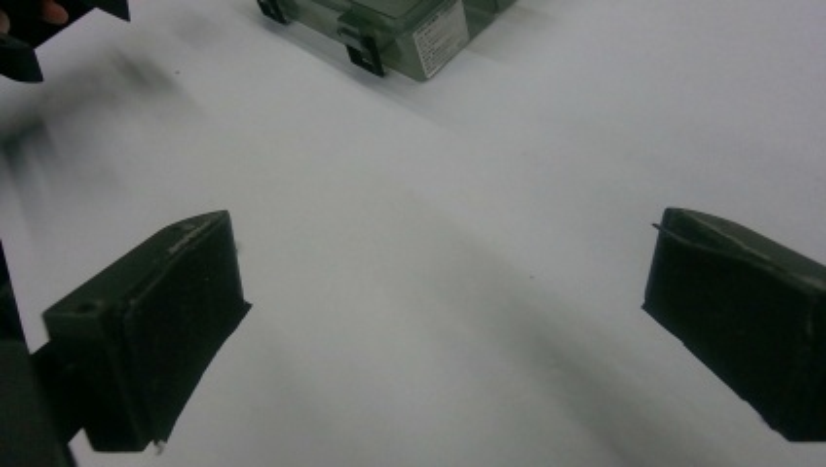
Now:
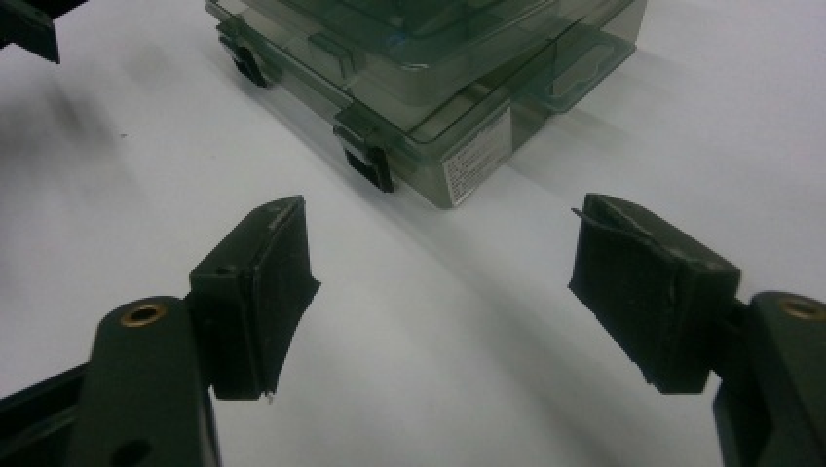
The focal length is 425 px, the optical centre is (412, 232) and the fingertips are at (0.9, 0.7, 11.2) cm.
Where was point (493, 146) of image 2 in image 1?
[453, 30]
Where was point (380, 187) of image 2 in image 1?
[375, 72]
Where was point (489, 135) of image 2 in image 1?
[448, 19]
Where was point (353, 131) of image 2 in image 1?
[350, 25]
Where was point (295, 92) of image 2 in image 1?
[309, 23]
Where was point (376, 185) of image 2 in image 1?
[372, 72]
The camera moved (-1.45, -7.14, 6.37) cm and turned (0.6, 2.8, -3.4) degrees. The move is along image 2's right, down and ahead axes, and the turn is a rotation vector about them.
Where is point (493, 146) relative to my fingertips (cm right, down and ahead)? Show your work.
In image 1: (453, 30)
Lens distortion: small
Without the rotation = (453, 30) rotated by (-0.6, -2.8, 3.4) degrees = (444, 38)
Shift in y = 38 - 146 = -108 px
Pixels from centre = 38 - 232 = -194 px
Depth = (focal length · move down - pixels from centre · move ahead) / shift = (425 · (-7.14) - (-194) · 6.37) / (-108) = (-3034.5 - (-1235.78)) / (-108) = -1798.72 / (-108) = 16.7 cm
Right of the camera = (x - centre x) · depth / focal length = (493 - 412) · 16.7 / 425 = 3.2 cm
Down from the camera = (y - centre y) · depth / focal length = (146 - 232) · 16.7 / 425 = -3.4 cm
From the fingertips = (right, down, depth) - fingertips = (3.2, -3.4, 16.7) - (0.9, 0.7, 11.2) = (2.3, -4.1, 5.5) cm
Between the fingers? no
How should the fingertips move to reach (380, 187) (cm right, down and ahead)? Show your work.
In image 1: (375, 72)
Lens distortion: small
Without the rotation = (375, 72) rotated by (-0.6, -2.8, 3.4) degrees = (364, 74)
Shift in y = 74 - 187 = -113 px
Pixels from centre = 74 - 232 = -158 px
Depth = (focal length · move down - pixels from centre · move ahead) / shift = (425 · (-7.14) - (-158) · 6.37) / (-113) = (-3034.5 - (-1006.46)) / (-113) = -2028.04 / (-113) = 17.9 cm
Right of the camera = (x - centre x) · depth / focal length = (380 - 412) · 17.9 / 425 = -1.3 cm
Down from the camera = (y - centre y) · depth / focal length = (187 - 232) · 17.9 / 425 = -1.9 cm
From the fingertips = (right, down, depth) - fingertips = (-1.3, -1.9, 17.9) - (0.9, 0.7, 11.2) = (-2.2, -2.6, 6.7) cm
Between the fingers? no
